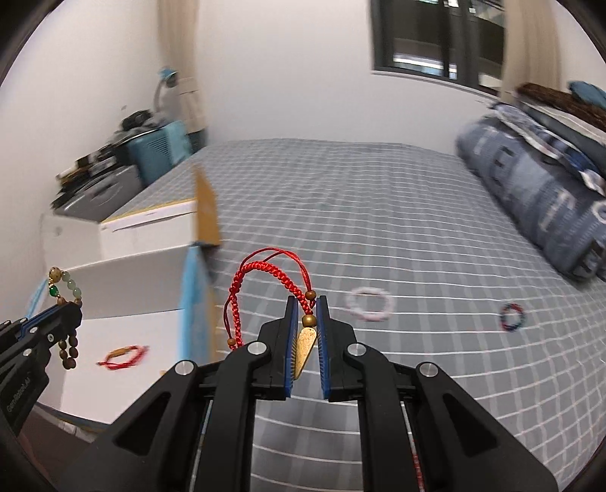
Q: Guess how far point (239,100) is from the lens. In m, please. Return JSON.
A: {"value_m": 1.057}
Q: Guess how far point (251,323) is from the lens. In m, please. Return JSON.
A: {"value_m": 0.320}
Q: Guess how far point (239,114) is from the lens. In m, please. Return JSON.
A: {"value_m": 1.108}
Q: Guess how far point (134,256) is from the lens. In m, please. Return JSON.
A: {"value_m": 0.259}
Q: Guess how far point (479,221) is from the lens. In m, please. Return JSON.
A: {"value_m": 0.571}
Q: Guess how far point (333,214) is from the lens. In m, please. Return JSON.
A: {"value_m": 0.606}
